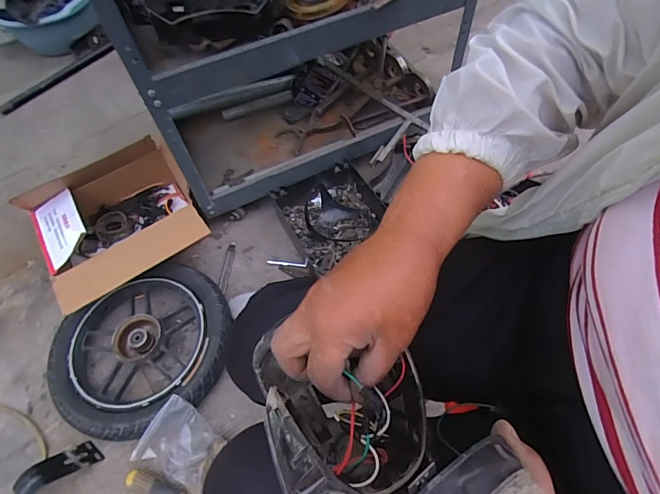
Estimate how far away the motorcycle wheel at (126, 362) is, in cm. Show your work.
Edges: (52, 402), (228, 306)
Real size ≈ 40.9 cm
Apparent size = √((228 − 52)² + (402 − 306)²) = 200 px
Focal length ≈ 410 px
Distance from the camera = focal length × real size ÷ apparent size = 410 × 40.9 ÷ 200 = 83.8 cm
